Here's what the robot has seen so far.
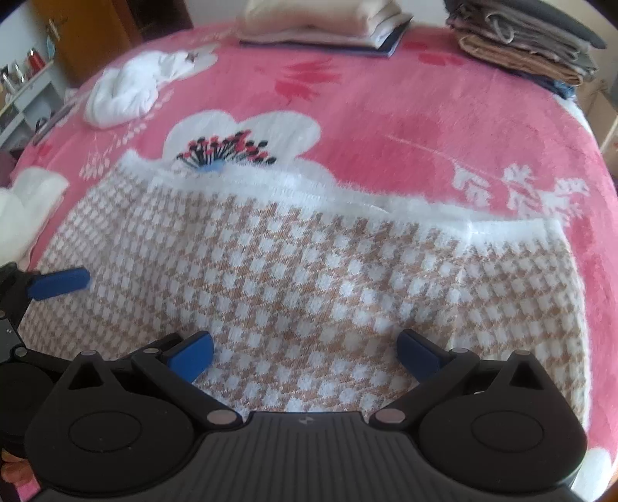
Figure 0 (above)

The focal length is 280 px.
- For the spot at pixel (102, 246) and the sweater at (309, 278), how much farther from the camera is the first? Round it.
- ~5 cm
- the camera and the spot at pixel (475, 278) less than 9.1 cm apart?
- No
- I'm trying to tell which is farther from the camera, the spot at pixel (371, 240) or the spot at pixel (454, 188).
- The spot at pixel (454, 188)
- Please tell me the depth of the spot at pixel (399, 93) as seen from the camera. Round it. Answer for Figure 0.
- ~28 cm
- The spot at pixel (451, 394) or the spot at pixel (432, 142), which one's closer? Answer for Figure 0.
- The spot at pixel (451, 394)
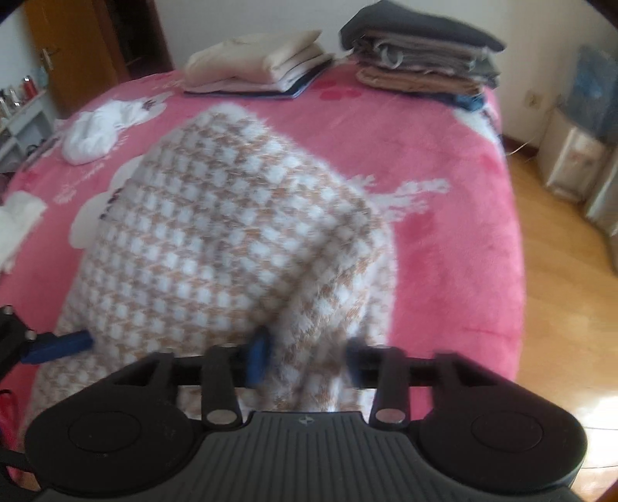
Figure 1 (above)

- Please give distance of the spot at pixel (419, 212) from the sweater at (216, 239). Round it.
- ~20 cm
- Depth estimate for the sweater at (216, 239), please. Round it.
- ~14 cm
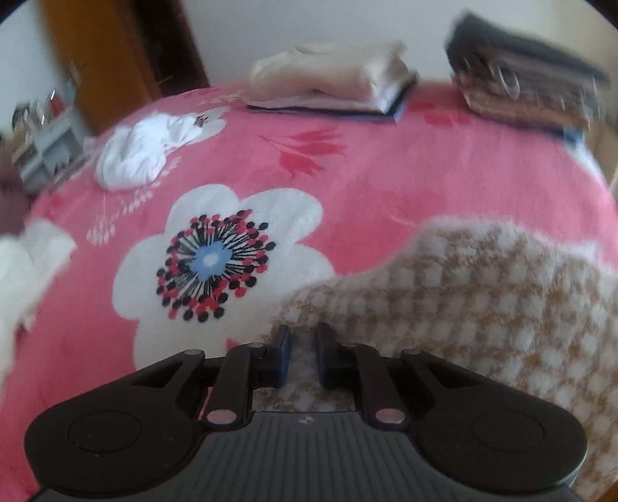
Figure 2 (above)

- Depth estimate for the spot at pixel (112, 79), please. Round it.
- ~141 cm
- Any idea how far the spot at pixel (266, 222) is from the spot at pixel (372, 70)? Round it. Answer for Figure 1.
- ~43 cm
